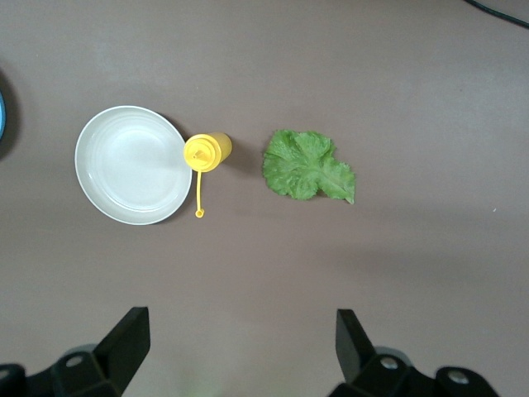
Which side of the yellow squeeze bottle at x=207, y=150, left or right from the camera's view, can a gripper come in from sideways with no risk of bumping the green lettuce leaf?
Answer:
left
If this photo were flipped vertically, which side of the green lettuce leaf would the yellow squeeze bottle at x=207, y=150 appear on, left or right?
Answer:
left
